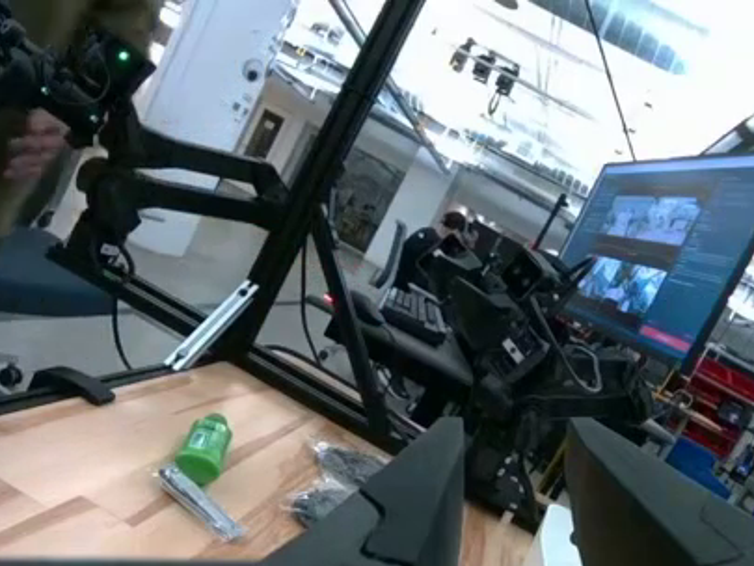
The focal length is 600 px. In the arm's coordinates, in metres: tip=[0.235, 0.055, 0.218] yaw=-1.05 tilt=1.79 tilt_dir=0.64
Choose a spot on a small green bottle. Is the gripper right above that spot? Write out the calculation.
Small green bottle: pixel (200, 458)
Where the gripper would land: below the image
Error right in the image ≈ -0.137 m
Error up in the image ≈ 0.362 m
Image right, in the arm's axes = (cos(yaw), sin(yaw)) = (cos(-1.05), sin(-1.05)) = (0.498, -0.867)
Image up, in the arm's axes = (-sin(yaw), cos(yaw)) = (0.867, 0.498)
Move = error right * image right + error up * image up = -0.137 * (0.498, -0.867) + 0.362 * (0.867, 0.498) = (0.246, 0.299) m
New position = tip + move = (0.235, 0.055) + (0.246, 0.299) = (0.481, 0.354) m
Length of the move = sqrt(0.246^2 + 0.299^2) = 0.387 m
Lined up (within 0.02 m)? 0.387 >= 0.02, so no
